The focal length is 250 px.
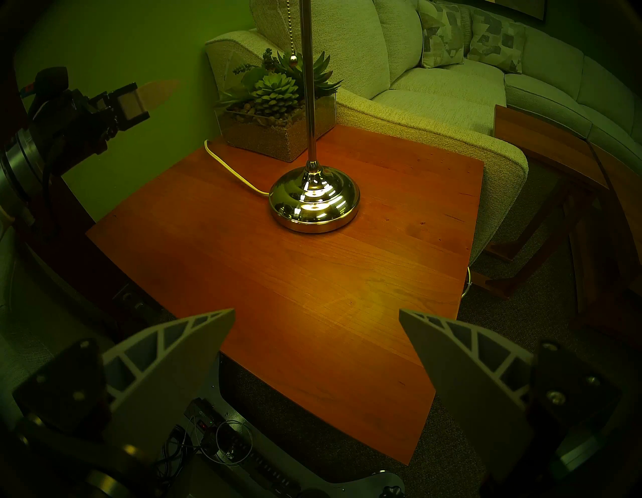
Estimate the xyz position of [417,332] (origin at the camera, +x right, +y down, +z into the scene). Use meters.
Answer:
(0.040, 0.035, 0.095)

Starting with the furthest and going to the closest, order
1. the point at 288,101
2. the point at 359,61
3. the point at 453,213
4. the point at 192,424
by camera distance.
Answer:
the point at 359,61 → the point at 192,424 → the point at 288,101 → the point at 453,213

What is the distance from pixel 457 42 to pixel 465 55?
0.322 metres

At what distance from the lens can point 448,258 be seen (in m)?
0.326

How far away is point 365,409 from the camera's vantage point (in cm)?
21.8

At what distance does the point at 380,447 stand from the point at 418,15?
192.0cm

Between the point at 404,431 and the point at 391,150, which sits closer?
the point at 404,431

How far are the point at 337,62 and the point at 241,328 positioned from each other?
2.633 feet

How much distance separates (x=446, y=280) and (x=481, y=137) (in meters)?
0.405

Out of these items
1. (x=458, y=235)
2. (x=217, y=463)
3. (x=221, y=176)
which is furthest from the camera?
(x=217, y=463)

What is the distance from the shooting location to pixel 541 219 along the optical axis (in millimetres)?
812

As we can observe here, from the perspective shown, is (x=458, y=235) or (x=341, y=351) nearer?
(x=341, y=351)

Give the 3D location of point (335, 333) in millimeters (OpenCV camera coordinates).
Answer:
(20, 99, 268)

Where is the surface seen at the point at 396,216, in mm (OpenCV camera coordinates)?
(125, -45, 380)

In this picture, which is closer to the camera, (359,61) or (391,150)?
(391,150)

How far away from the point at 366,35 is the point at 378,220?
2.794ft

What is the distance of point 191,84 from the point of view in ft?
2.317

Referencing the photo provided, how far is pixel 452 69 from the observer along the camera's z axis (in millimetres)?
1331

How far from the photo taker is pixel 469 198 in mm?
403

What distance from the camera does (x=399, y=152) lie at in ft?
1.646

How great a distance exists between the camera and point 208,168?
1.635 ft

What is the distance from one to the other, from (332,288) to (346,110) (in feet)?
1.604

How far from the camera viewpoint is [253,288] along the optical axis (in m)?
0.310
